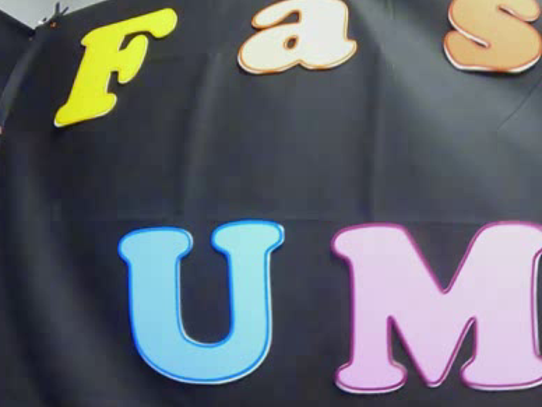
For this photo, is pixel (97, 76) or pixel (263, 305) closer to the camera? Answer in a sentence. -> Of pixel (97, 76) and pixel (263, 305), nearest the camera position is pixel (263, 305).
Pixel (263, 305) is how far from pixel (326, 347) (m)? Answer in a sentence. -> The real-world distance between pixel (326, 347) and pixel (263, 305) is approximately 0.147 metres.
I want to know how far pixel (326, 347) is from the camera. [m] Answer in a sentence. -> In camera coordinates, pixel (326, 347) has a depth of 0.780 metres.
